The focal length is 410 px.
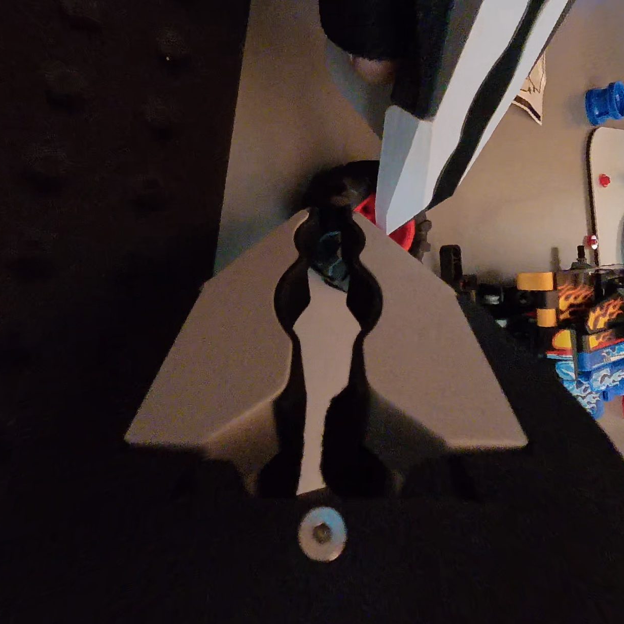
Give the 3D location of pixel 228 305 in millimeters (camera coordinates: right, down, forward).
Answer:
(-18, -3, 91)

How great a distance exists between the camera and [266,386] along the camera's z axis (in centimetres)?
7.5

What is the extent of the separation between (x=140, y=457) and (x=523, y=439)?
0.059 metres

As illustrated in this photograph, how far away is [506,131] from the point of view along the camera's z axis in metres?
0.241

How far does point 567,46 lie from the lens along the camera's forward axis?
0.917 feet

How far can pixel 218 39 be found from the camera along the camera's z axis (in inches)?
4.70

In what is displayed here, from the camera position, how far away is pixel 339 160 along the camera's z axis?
6.77 inches

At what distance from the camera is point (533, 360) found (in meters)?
0.079

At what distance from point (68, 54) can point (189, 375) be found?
9.0 centimetres

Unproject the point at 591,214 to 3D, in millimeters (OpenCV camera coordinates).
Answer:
(227, -82, 315)

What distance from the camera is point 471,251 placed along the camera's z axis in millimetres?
229

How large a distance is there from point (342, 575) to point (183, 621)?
0.017 m

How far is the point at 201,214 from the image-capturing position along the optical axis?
0.124m

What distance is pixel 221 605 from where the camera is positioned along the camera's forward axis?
0.049 m

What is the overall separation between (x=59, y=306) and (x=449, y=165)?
138mm

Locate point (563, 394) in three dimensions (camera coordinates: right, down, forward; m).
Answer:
(0.044, 0.014, 0.073)
